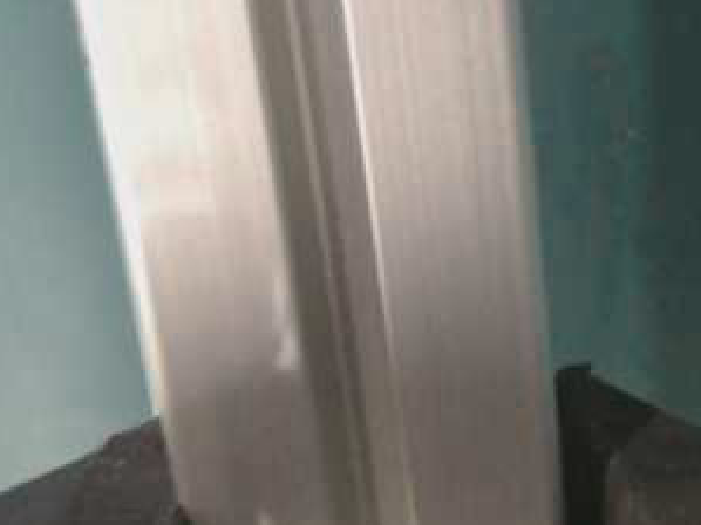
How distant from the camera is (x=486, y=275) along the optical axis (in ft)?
0.360

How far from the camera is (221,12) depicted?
10.5 cm

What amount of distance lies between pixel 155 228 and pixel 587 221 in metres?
0.094

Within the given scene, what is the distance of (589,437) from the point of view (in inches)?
4.78

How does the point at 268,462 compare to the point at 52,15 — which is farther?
the point at 52,15

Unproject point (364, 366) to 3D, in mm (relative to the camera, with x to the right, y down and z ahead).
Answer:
(1, 8, 114)

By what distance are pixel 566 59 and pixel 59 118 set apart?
62 millimetres

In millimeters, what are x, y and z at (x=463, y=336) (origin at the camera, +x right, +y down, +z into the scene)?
(8, 5, 111)

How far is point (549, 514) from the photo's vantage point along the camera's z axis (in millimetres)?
114

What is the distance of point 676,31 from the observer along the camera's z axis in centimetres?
18.5

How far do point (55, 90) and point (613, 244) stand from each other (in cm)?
7.2

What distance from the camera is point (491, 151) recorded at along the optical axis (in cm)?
10.8

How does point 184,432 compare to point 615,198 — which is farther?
point 615,198

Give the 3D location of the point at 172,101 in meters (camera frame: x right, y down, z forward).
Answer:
(-0.012, -0.011, 0.107)

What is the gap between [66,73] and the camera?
0.187m

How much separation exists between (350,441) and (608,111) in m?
0.085

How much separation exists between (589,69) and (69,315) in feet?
0.237

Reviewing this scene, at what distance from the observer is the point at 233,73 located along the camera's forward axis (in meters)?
0.106

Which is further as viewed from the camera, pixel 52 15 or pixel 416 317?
pixel 52 15

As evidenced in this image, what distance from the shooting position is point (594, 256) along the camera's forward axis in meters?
0.193
